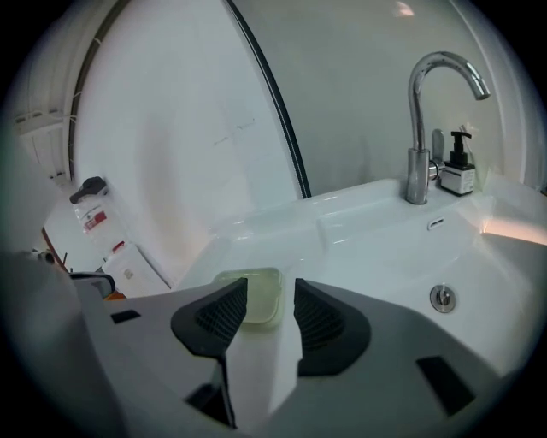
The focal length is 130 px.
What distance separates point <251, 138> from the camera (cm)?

It's roughly 24.9 cm from the lens.

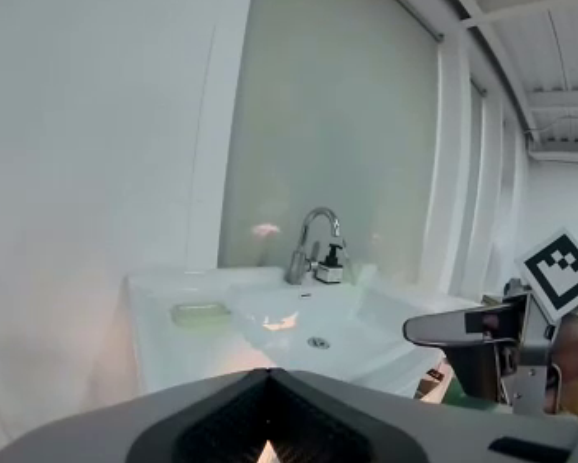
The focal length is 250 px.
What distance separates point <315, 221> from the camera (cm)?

It's roughly 109.5 cm from the lens.

